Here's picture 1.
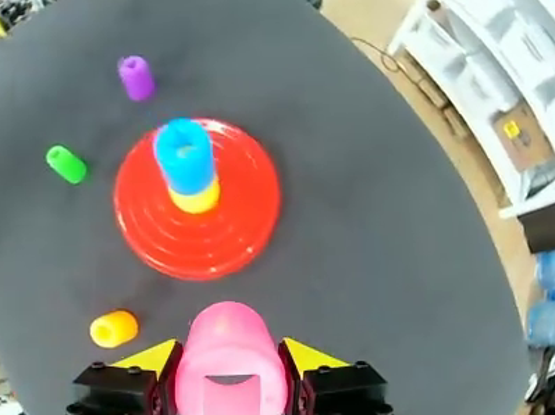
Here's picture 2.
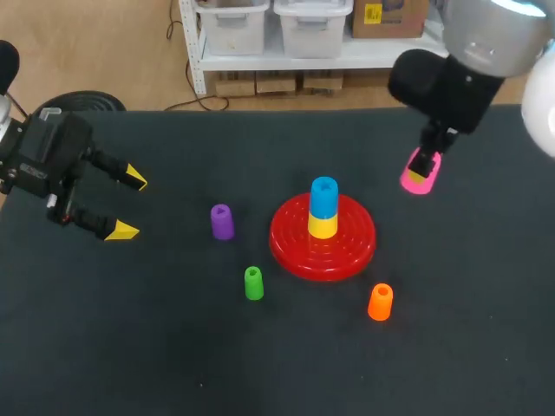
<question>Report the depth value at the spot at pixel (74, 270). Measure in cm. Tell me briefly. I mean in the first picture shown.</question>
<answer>25.9 cm, roughly.</answer>
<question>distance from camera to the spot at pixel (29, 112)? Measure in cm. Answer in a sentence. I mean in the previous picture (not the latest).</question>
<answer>The depth is 29.6 cm.</answer>
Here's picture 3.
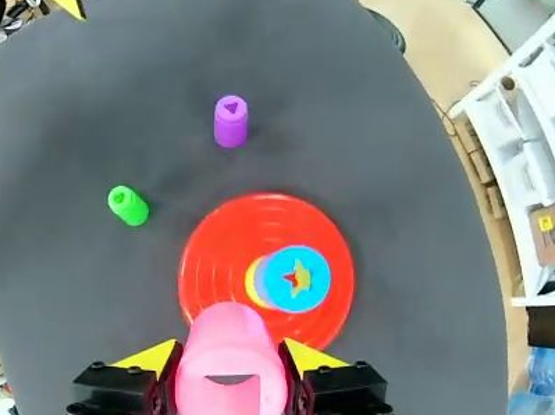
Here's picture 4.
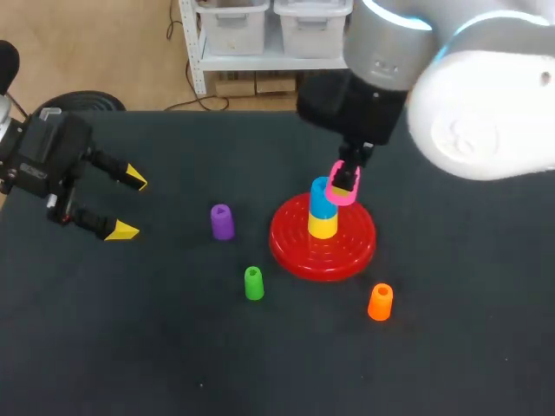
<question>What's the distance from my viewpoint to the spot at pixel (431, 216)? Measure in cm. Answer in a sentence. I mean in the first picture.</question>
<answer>That's 34.3 cm.</answer>
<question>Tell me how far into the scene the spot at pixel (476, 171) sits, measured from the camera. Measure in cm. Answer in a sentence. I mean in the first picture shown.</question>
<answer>It's roughly 129.3 cm from the lens.</answer>
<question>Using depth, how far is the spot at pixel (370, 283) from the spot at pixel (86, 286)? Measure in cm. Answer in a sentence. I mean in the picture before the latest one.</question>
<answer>That's roughly 29.8 cm.</answer>
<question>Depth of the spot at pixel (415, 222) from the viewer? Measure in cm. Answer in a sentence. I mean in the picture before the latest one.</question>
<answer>The camera is 32.5 cm from the spot at pixel (415, 222).</answer>
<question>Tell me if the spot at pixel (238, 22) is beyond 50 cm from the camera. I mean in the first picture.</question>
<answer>Nope.</answer>
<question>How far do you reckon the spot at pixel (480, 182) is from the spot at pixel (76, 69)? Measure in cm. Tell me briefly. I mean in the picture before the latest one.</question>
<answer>Just about 165.4 cm.</answer>
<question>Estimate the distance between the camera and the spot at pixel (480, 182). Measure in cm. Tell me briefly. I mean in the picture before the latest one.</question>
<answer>Close to 127.4 cm.</answer>
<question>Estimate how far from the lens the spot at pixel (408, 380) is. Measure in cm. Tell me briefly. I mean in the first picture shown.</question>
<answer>About 28.3 cm.</answer>
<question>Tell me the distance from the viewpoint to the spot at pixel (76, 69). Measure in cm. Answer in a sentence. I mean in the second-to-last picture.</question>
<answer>The camera is 30.8 cm from the spot at pixel (76, 69).</answer>
